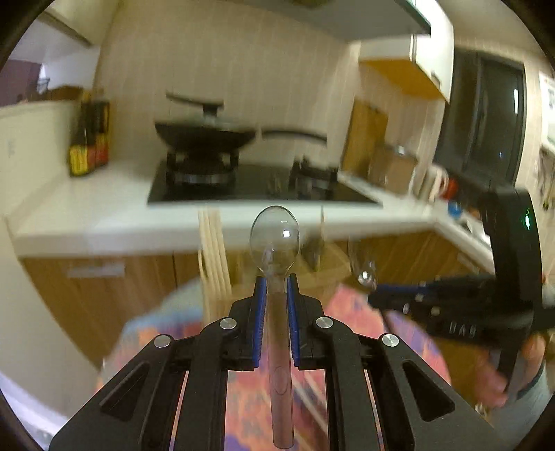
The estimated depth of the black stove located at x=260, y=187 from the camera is 58 centimetres.
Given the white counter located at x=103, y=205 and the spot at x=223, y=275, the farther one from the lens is the white counter located at x=103, y=205.
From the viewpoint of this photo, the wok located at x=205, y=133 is 44 centimetres away.
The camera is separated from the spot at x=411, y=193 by 106 centimetres.
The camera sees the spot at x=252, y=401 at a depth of 21 centimetres.
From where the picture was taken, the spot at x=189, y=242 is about 35 centimetres away.
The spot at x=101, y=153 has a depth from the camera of 51 centimetres.
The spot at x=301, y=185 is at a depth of 60 centimetres.
